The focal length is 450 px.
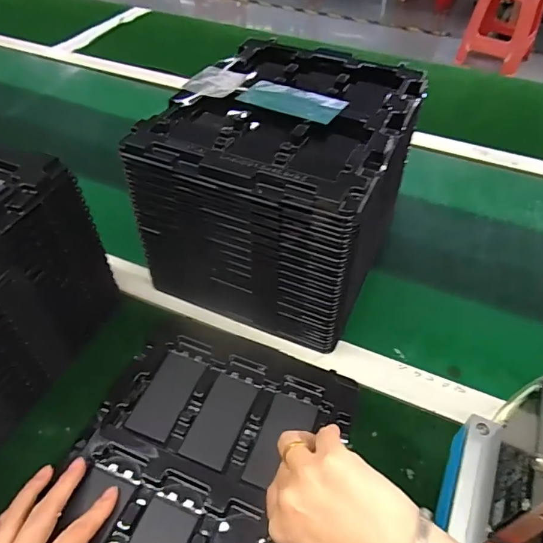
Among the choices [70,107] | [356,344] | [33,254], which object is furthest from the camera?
[70,107]

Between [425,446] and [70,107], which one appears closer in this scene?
[425,446]

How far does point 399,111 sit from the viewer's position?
433 millimetres

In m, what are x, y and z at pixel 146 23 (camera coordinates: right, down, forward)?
(-0.293, -0.581, 1.061)

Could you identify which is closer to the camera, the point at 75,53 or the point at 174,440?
the point at 174,440

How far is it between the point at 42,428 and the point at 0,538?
9.7 cm

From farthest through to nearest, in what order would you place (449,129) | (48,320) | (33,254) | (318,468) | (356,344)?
(449,129) > (356,344) > (48,320) > (33,254) > (318,468)

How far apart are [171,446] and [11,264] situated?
0.660 ft

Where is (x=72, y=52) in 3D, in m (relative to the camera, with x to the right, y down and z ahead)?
(-0.416, -0.459, 0.950)

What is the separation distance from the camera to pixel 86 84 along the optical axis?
88.0 cm

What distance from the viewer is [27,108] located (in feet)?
2.811

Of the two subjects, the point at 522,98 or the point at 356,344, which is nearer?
the point at 356,344

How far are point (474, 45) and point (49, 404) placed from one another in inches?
108.21

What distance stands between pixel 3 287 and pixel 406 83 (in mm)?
425

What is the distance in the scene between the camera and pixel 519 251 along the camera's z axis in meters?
0.568

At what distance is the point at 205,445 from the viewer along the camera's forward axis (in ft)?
1.310

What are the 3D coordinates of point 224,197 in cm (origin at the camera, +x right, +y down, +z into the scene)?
(-4.0, -6.2, 38.1)

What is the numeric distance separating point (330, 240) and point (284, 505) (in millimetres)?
196

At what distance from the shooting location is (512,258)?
55.7cm

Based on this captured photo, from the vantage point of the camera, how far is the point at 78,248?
0.417 meters

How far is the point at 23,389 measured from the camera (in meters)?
0.405

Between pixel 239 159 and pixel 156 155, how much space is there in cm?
7.1

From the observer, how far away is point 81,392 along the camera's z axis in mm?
432
